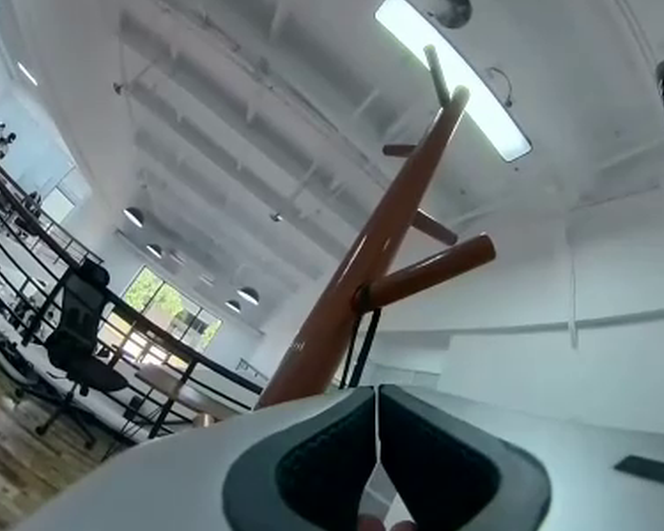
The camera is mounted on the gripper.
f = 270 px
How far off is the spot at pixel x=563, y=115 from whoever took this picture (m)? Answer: It's 1.253 metres away.
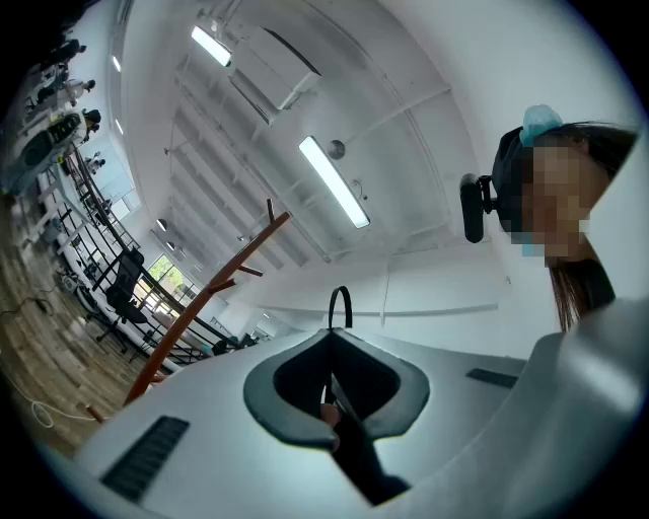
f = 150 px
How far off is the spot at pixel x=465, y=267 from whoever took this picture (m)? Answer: It's 1.419 metres away.
